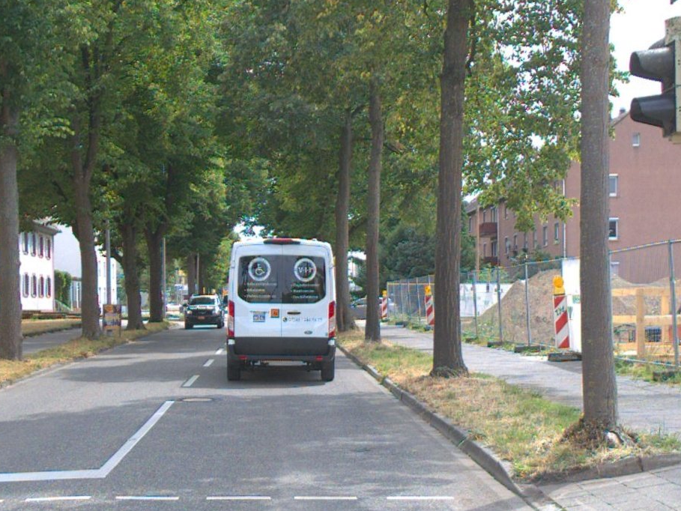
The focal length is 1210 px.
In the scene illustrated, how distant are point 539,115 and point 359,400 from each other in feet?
16.1

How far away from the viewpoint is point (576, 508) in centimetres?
871

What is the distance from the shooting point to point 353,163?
48336mm

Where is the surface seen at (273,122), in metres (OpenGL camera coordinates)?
(-2.29, 4.35, -41.65)

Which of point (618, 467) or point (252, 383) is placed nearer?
point (618, 467)

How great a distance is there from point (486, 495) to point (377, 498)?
2.90 feet

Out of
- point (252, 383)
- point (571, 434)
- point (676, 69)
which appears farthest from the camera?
point (252, 383)

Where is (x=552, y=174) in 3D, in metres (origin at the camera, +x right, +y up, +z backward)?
(3.73, 1.35, -21.50)

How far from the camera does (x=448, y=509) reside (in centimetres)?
900

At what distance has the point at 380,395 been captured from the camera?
1911cm

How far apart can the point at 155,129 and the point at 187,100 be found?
1818mm

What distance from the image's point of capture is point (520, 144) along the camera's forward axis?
804 inches

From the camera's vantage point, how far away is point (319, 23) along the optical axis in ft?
59.3

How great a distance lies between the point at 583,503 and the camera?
8812mm

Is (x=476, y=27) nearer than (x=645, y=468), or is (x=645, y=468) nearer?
(x=645, y=468)

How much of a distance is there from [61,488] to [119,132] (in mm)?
32048

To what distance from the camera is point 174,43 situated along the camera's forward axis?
34428mm

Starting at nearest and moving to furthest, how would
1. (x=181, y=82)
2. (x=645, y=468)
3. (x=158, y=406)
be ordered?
(x=645, y=468)
(x=158, y=406)
(x=181, y=82)

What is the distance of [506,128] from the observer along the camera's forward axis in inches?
839

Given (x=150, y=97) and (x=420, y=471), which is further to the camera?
(x=150, y=97)

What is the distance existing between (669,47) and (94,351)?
91.7 ft

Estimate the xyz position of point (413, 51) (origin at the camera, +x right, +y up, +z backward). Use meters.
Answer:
(1.17, 3.09, -19.46)

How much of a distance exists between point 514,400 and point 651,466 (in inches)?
228
